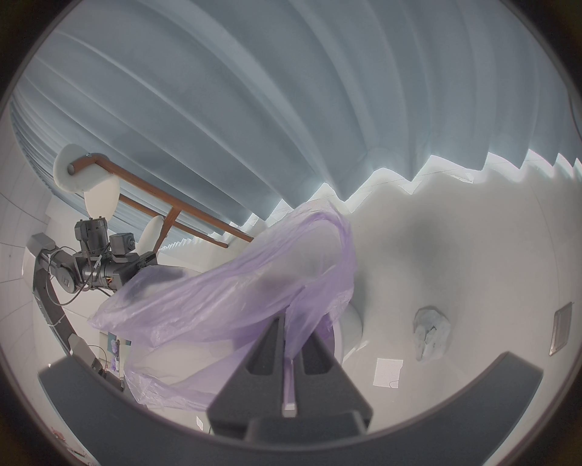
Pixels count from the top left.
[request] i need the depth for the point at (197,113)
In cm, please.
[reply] 29.5
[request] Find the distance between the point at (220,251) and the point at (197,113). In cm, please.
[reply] 72.9
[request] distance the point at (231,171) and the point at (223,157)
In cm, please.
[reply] 5.7
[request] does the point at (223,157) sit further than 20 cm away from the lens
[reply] Yes.
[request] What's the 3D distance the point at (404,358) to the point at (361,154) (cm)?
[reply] 53.8
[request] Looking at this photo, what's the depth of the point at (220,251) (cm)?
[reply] 87.7
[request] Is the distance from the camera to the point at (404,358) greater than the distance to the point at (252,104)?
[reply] No.
